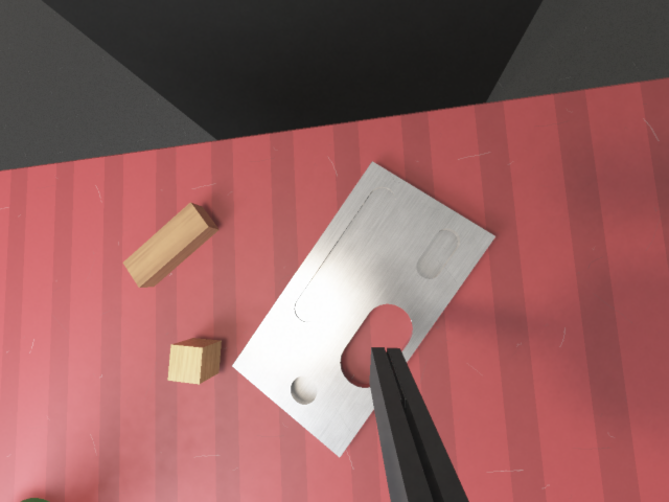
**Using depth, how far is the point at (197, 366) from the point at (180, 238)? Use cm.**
10.7 cm.

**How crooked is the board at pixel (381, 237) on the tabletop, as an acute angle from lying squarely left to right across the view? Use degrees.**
55°.

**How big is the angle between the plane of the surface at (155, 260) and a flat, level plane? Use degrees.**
0°.

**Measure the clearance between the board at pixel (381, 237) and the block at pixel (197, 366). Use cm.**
1.6 cm.

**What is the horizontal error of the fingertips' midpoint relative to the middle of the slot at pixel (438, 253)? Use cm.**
7.1 cm.

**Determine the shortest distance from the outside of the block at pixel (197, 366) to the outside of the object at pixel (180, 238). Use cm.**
6.1 cm.

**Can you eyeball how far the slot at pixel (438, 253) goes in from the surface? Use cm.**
0.8 cm.

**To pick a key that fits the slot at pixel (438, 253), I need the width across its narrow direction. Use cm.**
1.9 cm.

